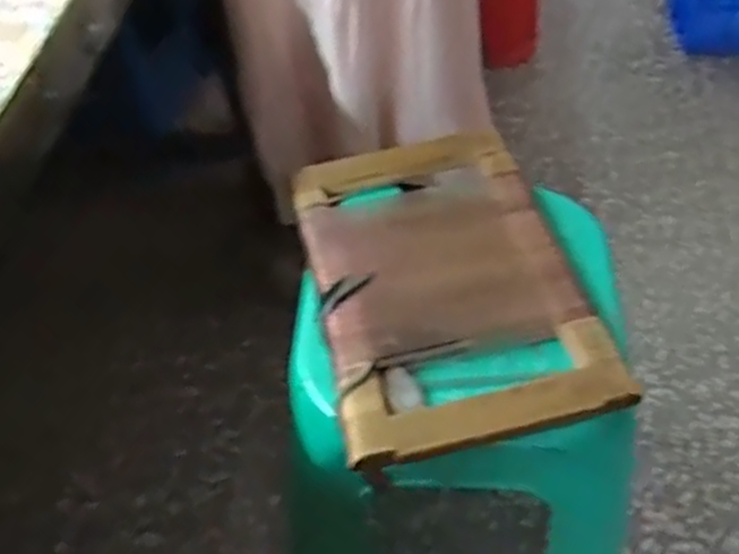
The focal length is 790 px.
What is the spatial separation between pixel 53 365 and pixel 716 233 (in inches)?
39.79

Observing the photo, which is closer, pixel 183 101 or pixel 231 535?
pixel 231 535

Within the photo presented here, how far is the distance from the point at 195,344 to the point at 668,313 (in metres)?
0.738

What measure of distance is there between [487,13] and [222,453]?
1027mm

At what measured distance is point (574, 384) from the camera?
24.78 inches

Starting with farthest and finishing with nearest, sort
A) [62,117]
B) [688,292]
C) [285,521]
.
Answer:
[688,292] > [285,521] > [62,117]

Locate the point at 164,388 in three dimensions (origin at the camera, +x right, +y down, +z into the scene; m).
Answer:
(-0.322, 0.174, 1.250)

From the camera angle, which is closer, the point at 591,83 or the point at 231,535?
the point at 231,535

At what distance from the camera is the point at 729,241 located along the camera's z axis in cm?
121.6

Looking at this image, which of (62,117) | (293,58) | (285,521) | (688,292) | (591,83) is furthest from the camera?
(591,83)

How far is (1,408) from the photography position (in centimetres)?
107.1

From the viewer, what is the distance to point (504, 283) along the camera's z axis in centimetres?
69.3

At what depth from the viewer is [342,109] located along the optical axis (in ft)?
2.934

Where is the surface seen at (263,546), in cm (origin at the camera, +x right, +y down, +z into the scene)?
(-13.9, 35.2, 104.7)

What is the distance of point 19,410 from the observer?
3.583 feet

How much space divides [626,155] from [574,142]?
0.326 feet

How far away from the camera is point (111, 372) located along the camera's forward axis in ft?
3.959

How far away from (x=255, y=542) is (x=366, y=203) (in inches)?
20.72

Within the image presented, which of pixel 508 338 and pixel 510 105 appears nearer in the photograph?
pixel 508 338

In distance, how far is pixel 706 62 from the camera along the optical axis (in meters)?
1.319

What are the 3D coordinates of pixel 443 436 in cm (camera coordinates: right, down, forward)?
(5.6, 12.2, 60.9)

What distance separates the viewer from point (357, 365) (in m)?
0.646

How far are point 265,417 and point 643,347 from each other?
1.827ft
